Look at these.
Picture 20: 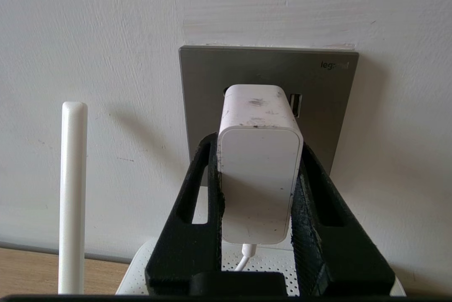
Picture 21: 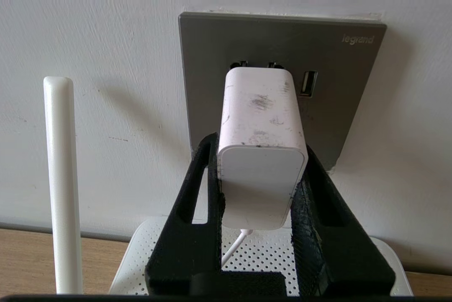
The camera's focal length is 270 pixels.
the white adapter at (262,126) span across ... 0.03 metres
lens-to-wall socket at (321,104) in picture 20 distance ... 0.13 metres
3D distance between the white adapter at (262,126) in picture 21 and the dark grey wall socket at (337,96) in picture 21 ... 0.05 metres
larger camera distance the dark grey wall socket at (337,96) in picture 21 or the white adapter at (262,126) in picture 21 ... the dark grey wall socket
